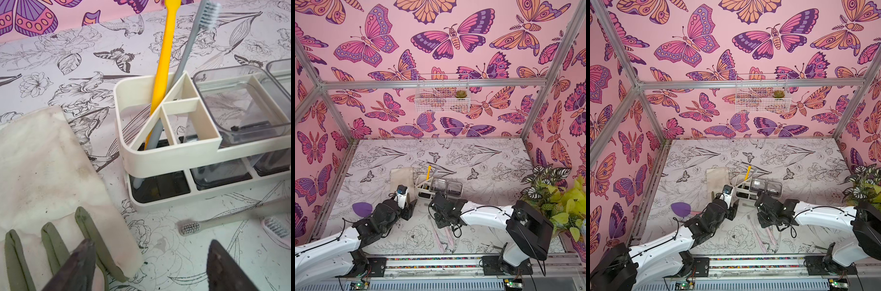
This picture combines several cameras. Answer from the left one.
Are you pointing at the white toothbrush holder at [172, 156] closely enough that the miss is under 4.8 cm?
Yes.
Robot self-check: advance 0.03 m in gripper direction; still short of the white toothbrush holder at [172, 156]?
Yes.
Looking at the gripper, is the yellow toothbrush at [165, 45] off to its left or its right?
Right.
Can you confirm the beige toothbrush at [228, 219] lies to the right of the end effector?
Yes.
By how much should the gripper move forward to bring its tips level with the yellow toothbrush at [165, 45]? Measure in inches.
4.4 in.
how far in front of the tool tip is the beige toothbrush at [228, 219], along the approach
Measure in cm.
9.2 cm.
